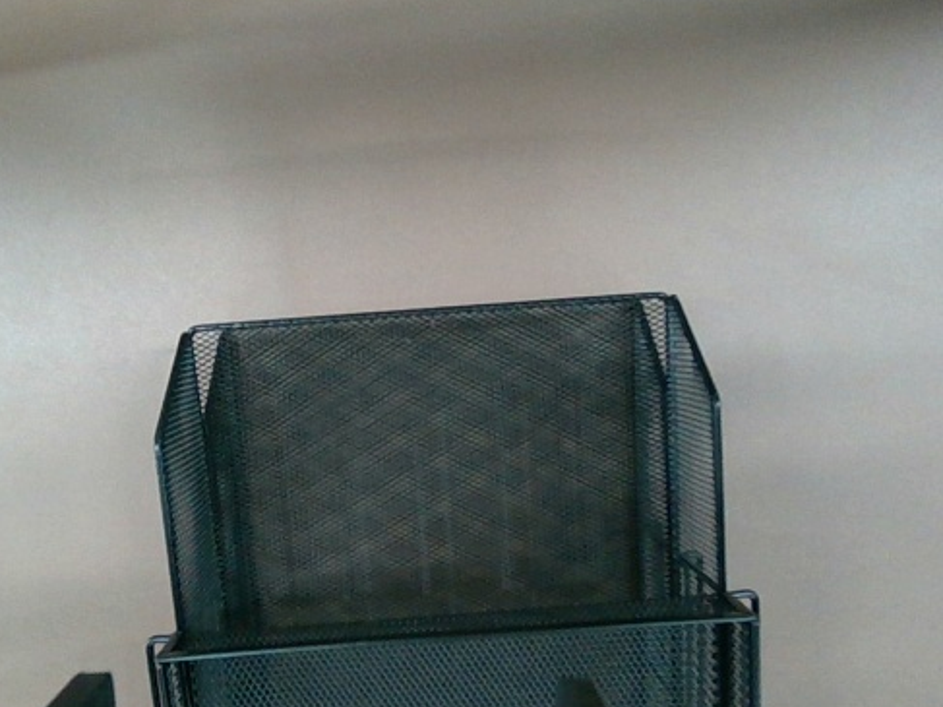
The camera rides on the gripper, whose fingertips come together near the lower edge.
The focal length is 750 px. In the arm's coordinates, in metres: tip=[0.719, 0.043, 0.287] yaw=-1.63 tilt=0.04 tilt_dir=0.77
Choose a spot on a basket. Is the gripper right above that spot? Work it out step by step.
Basket: pixel (426, 314)
Where the gripper would land: (383, 481)
Offset right in the image: about 0.026 m
Offset up in the image: about 0.097 m
Image right, in the arm's axes = (cos(yaw), sin(yaw)) = (cos(-1.63), sin(-1.63)) = (-0.059, -0.998)
Image up, in the arm's axes = (-sin(yaw), cos(yaw)) = (0.998, -0.059)
Move = offset right * image right + offset up * image up = 0.026 * (-0.059, -0.998) + 0.097 * (0.998, -0.059) = (0.095, -0.032) m
New position = tip + move = (0.719, 0.043) + (0.095, -0.032) = (0.814, 0.011) m
Length of the move = sqrt(0.095^2 + (-0.032)^2) = 0.100 m
Lined up (within 0.02 m)? 0.100 >= 0.02, so no
